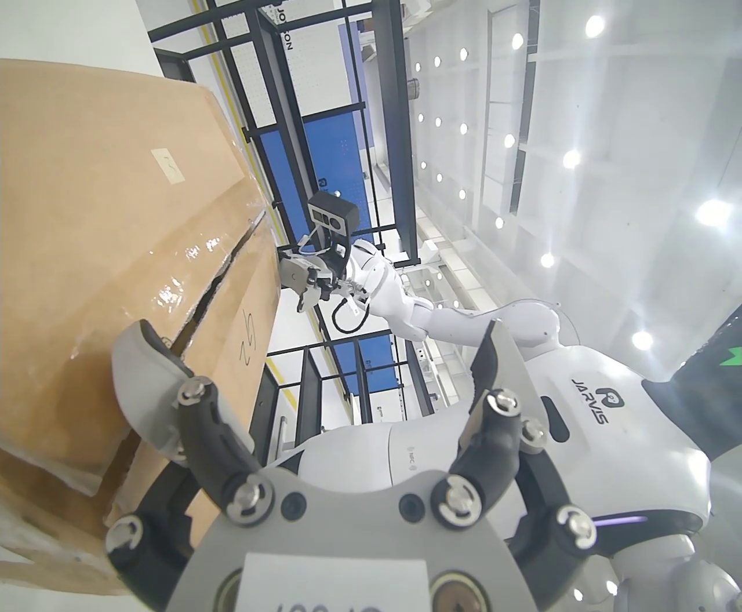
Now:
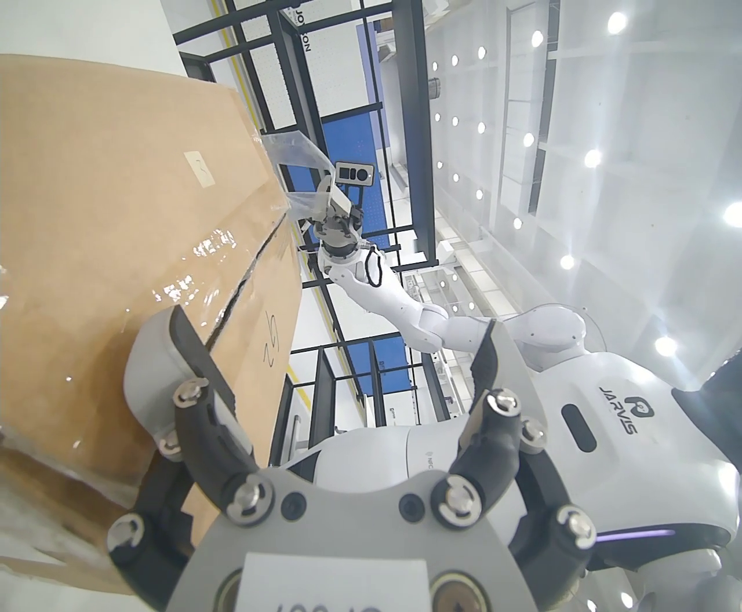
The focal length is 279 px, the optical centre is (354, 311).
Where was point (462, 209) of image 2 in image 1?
[446, 209]
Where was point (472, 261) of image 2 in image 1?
[455, 259]
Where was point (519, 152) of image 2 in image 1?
[500, 152]
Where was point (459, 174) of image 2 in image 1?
[442, 174]
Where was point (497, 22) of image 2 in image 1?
[478, 24]
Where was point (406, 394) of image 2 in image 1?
[393, 393]
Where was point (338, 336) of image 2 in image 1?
[324, 335]
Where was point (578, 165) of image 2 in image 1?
[557, 165]
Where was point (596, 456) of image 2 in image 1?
[569, 446]
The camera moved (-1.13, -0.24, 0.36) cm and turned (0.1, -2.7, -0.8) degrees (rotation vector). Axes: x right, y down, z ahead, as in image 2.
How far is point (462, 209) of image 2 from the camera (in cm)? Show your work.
Same point in image 1: (446, 209)
Lens distortion: small
Without the rotation = (446, 209) rotated by (-0.1, 2.7, 0.8) degrees = (462, 209)
Disparity in x = 462 - 462 = 0 px, too small to triangulate
Depth ~ 609.6 cm
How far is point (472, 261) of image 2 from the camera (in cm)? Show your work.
Same point in image 1: (455, 259)
Lens distortion: small
Without the rotation = (455, 259) rotated by (-0.1, 2.7, 0.8) degrees = (471, 260)
Disparity in x = 471 - 472 = -1 px, too small to triangulate
Depth ~ 589.9 cm
